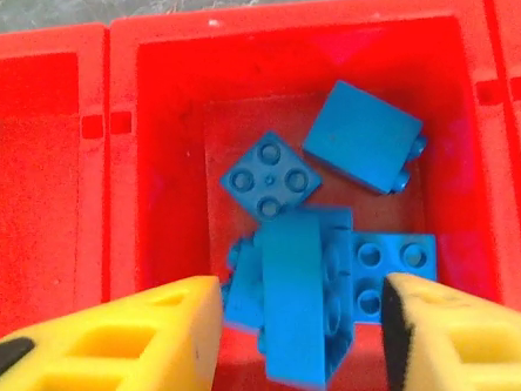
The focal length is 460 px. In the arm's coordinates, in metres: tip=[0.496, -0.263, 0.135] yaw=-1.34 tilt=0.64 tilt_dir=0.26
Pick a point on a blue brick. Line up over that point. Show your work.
Blue brick: pixel (300, 300)
Going straight down, the gripper lands at: (300, 274)
Error right in the picture ≈ 0.000 m
Error up in the picture ≈ -0.007 m
Picture right, in the arm's axes = (cos(yaw), sin(yaw)) = (cos(-1.34), sin(-1.34)) = (0.229, -0.973)
Picture up, in the arm's axes = (-sin(yaw), cos(yaw)) = (0.973, 0.229)
Move = error right × picture right + error up × picture up = 0.000 × (0.229, -0.973) + (-0.007) × (0.973, 0.229) = (-0.007, -0.002) m
Target = tip + move = (0.496, -0.263) + (-0.007, -0.002) = (0.489, -0.265) m
Distance to move = √((-0.007)² + (-0.002)²) = 0.007 m
Already lined up (within 0.02 m)? 0.007 < 0.02, so yes
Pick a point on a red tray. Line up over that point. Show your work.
Red tray: pixel (108, 140)
Going straight down, the gripper lands at: (300, 274)
Error right in the picture ≈ -0.058 m
Error up in the picture ≈ 0.040 m
Picture right, in the arm's axes = (cos(yaw), sin(yaw)) = (cos(-1.34), sin(-1.34)) = (0.229, -0.973)
Picture up, in the arm's axes = (-sin(yaw), cos(yaw)) = (0.973, 0.229)
Move = error right × picture right + error up × picture up = -0.058 × (0.229, -0.973) + 0.040 × (0.973, 0.229) = (0.026, 0.066) m
Target = tip + move = (0.496, -0.263) + (0.026, 0.066) = (0.522, -0.197) m
Distance to move = √(0.026² + 0.066²) = 0.071 m
Already lined up (within 0.02 m)? 0.071 ≥ 0.02, so no
